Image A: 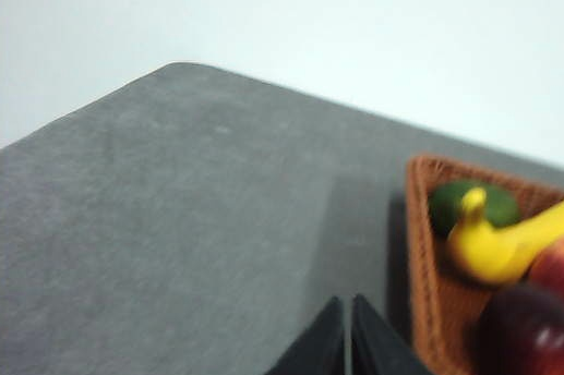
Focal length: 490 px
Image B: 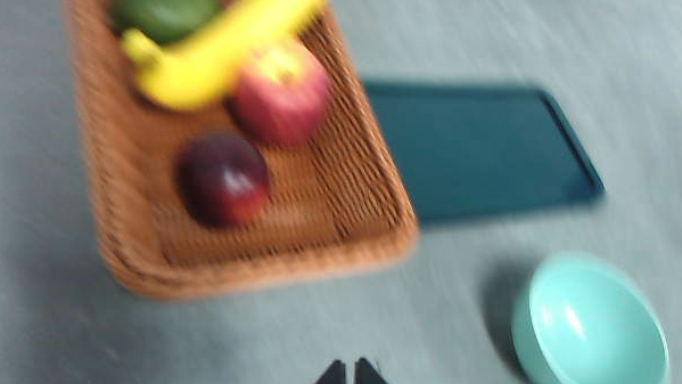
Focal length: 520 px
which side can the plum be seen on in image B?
Left.
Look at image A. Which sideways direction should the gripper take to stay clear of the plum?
Left.
